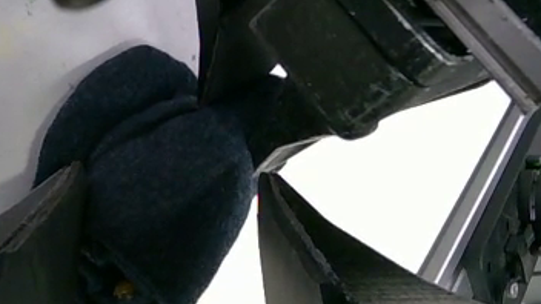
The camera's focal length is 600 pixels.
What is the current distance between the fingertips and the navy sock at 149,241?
0.018 meters
